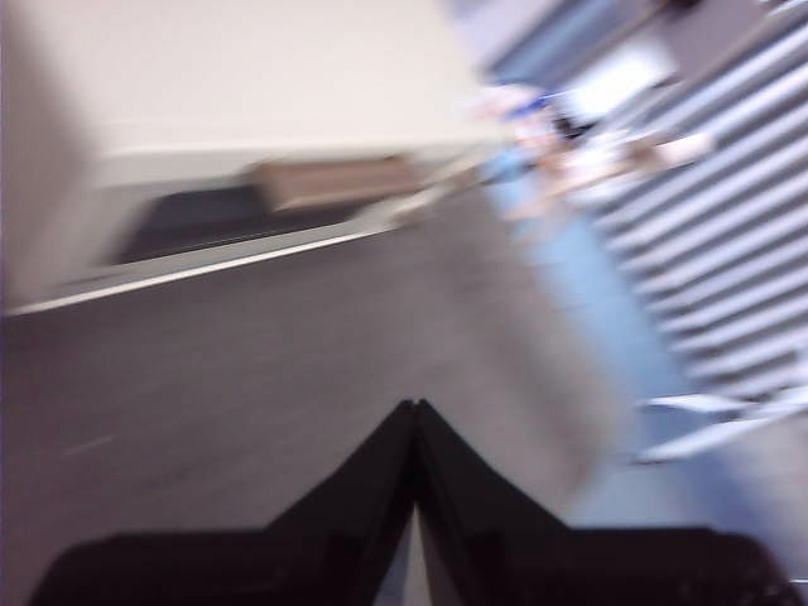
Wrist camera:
How far left/right must the TCP travel to sit in line with the oven seen at (254, 102) in inches?
Left by 3.1 in.
Estimate how far from the lens the oven seen at (254, 102) is. Measure in inches.
11.1 in.
by how far is the oven seen at (254, 102) above or below the gripper axis in the wrist cam image
Measure in inches.
Up by 2.5 in.
